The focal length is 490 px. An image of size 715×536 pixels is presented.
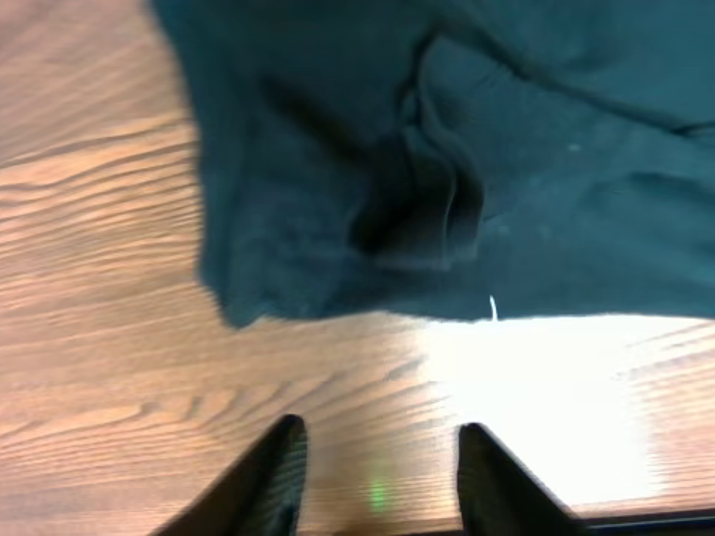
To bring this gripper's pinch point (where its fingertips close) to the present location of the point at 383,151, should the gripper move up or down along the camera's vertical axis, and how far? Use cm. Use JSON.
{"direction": "up", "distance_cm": 8.1}

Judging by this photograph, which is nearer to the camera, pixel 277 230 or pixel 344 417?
pixel 277 230

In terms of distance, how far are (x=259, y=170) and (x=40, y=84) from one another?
88 mm

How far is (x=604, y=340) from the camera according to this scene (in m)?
0.25

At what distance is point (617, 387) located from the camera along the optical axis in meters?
0.27

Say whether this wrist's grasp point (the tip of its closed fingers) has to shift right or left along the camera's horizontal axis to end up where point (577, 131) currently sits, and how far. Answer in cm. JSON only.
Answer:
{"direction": "right", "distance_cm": 8.0}

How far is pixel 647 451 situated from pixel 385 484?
0.18 meters

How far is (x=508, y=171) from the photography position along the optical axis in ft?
0.64

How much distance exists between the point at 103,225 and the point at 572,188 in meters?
0.21

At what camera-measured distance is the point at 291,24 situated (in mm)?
170

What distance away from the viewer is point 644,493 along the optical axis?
33.4 centimetres

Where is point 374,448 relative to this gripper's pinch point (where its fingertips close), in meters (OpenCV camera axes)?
(0.007, 0.089, 0.232)

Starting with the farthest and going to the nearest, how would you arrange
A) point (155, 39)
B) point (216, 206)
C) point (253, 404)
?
point (253, 404) → point (216, 206) → point (155, 39)

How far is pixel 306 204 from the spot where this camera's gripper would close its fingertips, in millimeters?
137

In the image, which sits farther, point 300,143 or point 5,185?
point 5,185

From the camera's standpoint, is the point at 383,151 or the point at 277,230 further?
the point at 277,230

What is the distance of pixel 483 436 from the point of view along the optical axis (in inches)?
3.18

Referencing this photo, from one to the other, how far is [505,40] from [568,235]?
8.9cm

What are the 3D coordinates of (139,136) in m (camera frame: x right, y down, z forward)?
(-0.089, -0.054, 0.203)

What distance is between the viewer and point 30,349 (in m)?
0.29

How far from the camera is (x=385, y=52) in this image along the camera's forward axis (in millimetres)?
172

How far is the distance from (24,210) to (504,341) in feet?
0.80

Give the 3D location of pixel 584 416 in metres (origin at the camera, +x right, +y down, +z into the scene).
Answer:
(0.139, 0.090, 0.287)

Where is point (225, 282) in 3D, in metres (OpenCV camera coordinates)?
(-0.066, 0.007, 0.247)

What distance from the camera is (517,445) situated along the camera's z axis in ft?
1.02

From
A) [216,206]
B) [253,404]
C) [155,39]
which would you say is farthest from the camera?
[253,404]

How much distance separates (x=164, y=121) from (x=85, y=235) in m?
0.08
